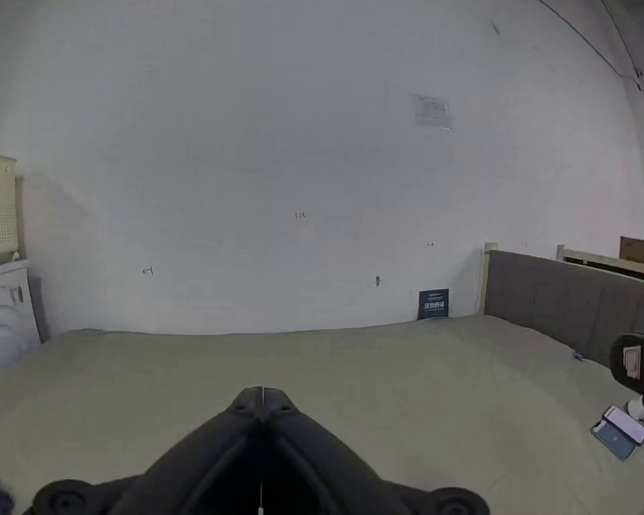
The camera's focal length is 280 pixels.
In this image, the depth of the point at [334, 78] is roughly 109.8 cm.
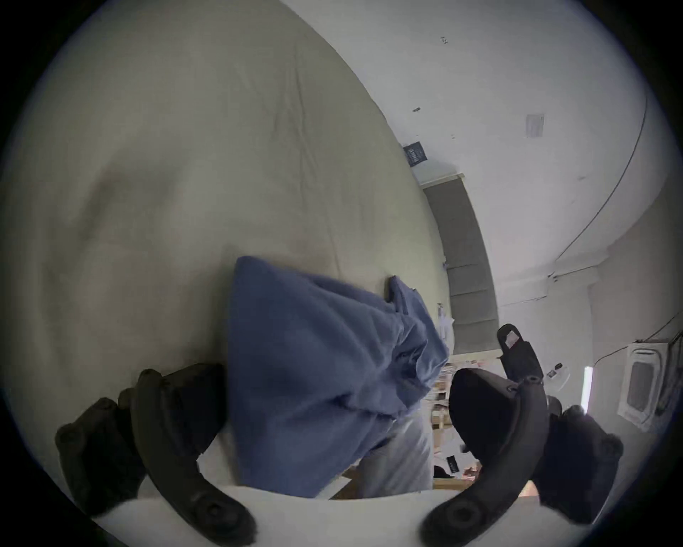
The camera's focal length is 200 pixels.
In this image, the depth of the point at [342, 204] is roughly 21.3 cm.
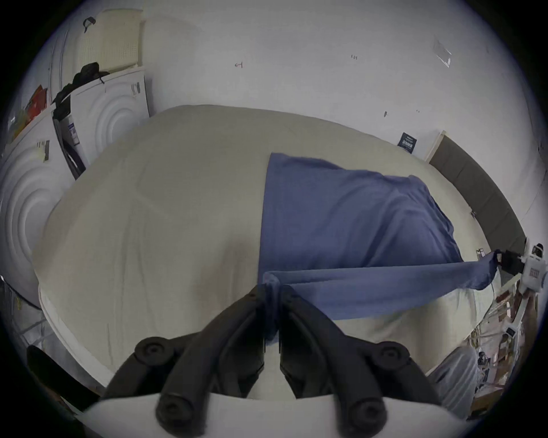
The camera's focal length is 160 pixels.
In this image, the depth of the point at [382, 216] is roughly 31.4 cm.
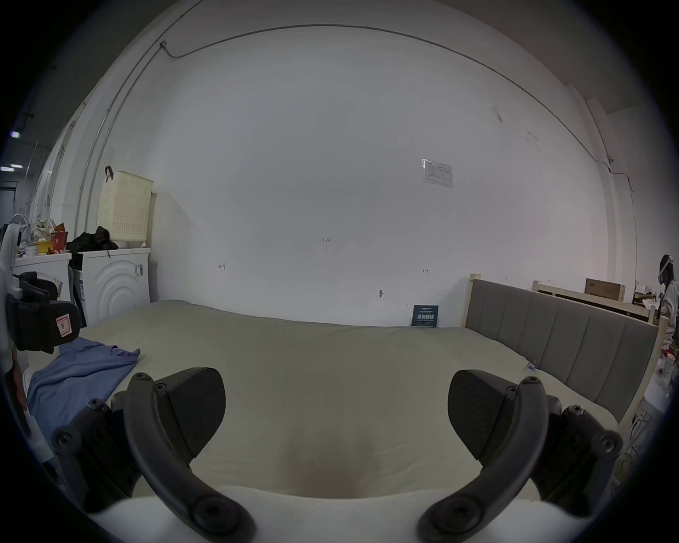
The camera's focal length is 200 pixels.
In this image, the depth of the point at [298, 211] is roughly 110.1 cm.
